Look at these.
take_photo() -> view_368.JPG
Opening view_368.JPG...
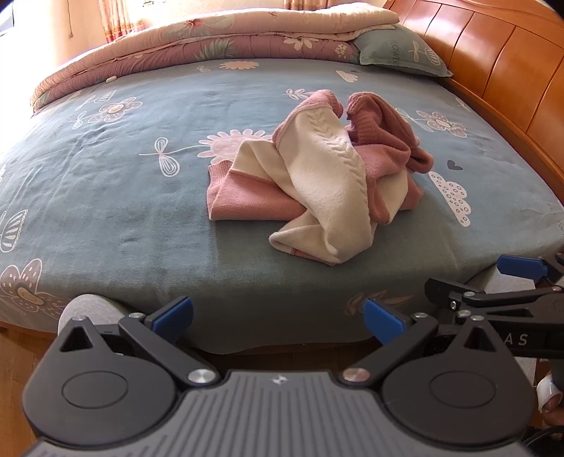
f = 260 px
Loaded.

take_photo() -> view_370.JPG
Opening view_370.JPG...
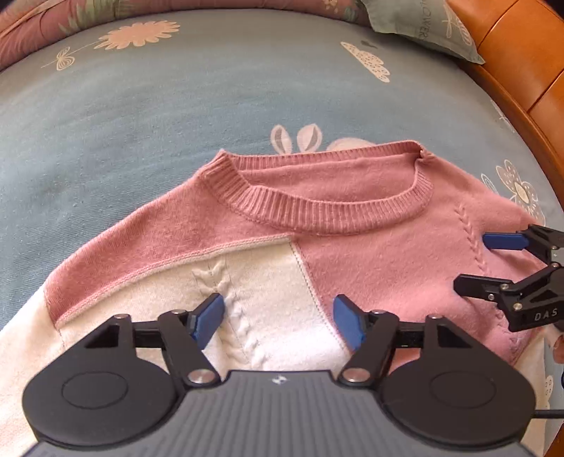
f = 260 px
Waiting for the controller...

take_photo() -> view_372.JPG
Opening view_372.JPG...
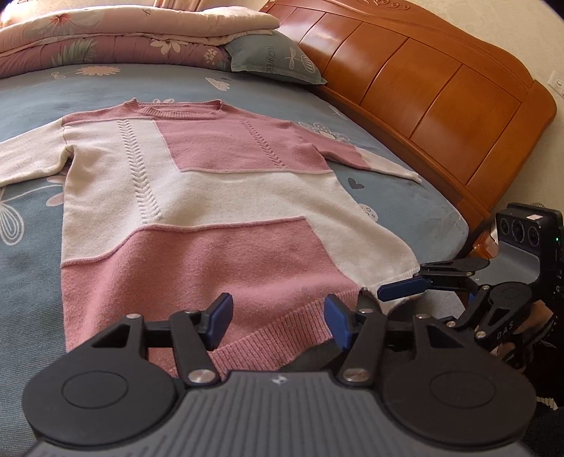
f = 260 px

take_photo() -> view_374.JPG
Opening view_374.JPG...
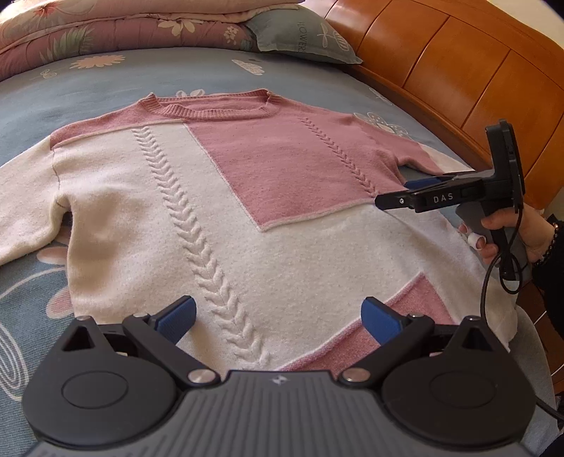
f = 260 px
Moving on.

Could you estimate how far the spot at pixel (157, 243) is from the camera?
17.5cm

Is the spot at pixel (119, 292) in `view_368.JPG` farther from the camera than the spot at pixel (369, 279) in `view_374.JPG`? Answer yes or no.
yes

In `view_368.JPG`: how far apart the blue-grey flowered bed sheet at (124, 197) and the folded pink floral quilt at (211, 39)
90.5cm

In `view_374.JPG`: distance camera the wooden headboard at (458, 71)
57.5cm

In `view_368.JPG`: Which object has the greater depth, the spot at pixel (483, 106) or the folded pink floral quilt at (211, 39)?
the folded pink floral quilt at (211, 39)

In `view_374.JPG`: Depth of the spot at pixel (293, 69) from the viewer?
67.1cm

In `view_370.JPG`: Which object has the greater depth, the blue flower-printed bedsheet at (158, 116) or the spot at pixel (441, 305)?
the blue flower-printed bedsheet at (158, 116)

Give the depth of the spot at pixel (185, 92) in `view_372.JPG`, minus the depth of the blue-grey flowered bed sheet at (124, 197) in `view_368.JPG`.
19.2cm

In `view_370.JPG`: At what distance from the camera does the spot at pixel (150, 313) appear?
13.8cm

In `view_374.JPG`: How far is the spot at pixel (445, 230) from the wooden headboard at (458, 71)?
69.5cm

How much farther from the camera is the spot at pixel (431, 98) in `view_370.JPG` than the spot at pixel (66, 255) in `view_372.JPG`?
17.9cm

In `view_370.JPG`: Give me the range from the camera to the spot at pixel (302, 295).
16.3cm

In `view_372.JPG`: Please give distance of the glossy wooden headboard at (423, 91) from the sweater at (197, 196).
88.7cm

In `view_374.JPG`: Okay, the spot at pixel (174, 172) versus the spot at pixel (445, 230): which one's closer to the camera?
the spot at pixel (174, 172)

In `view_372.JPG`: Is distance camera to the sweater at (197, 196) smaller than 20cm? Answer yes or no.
no

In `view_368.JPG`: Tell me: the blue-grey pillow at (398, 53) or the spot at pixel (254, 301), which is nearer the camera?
the spot at pixel (254, 301)

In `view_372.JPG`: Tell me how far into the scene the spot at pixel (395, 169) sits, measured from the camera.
65.2cm

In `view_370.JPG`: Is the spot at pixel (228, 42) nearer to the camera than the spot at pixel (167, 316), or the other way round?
the spot at pixel (167, 316)

